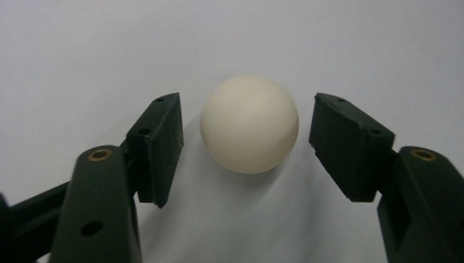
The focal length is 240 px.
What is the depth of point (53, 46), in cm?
12.6
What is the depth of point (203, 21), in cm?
14.0
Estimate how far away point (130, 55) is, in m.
0.128
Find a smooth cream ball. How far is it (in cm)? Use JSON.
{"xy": [248, 122], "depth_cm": 8.1}
